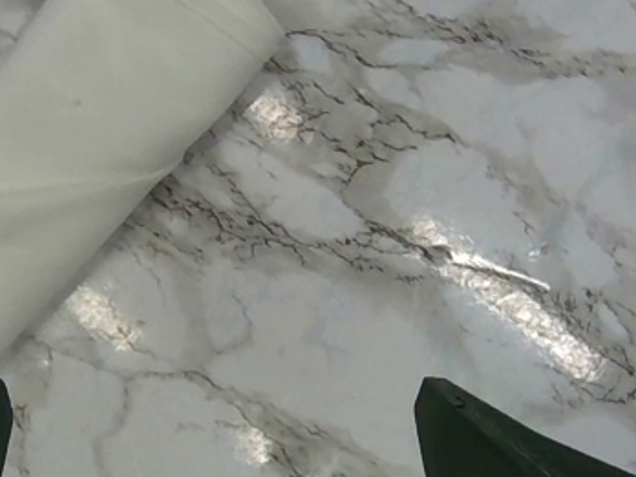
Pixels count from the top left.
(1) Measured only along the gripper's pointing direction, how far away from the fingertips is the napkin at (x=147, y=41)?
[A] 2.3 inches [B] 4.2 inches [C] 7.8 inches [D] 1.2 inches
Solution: C
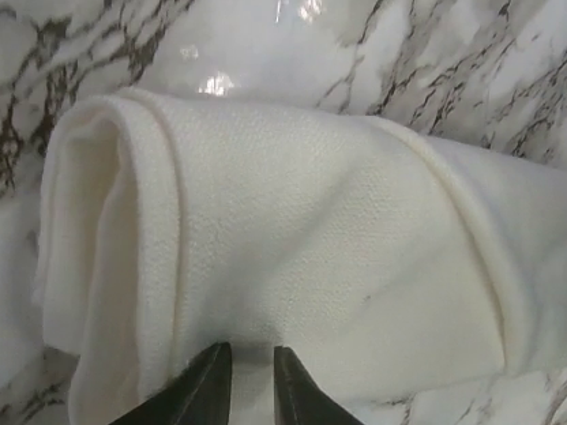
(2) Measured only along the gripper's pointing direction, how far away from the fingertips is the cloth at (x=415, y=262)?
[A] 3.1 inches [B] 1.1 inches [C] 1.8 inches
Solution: B
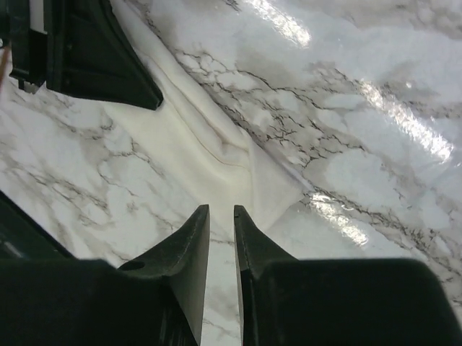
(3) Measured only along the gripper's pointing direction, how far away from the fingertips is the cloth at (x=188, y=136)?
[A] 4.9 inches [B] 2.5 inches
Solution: A
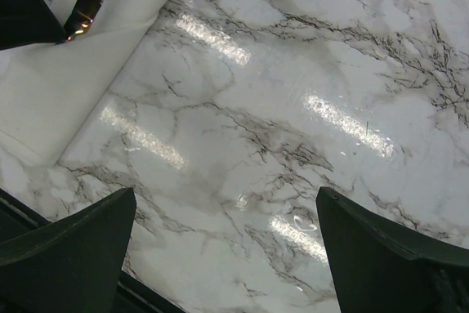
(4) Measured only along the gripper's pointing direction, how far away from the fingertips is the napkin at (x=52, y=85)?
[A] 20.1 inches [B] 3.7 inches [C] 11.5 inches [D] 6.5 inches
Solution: D
